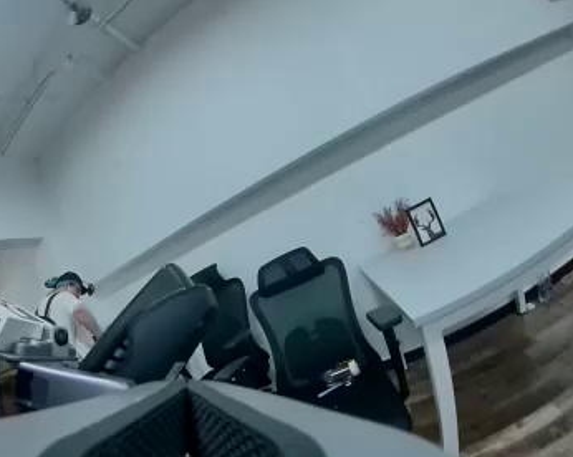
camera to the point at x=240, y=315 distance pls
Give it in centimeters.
It's about 147.6 centimeters away.
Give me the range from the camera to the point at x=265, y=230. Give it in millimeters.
The point at x=265, y=230 sits about 1631 millimeters away.
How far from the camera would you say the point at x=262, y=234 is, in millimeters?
Maybe 1632 millimeters.
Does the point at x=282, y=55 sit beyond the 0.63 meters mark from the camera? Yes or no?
yes
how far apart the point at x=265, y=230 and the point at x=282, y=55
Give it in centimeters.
About 111.3 centimeters.
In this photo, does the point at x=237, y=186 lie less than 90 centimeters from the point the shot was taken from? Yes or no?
no
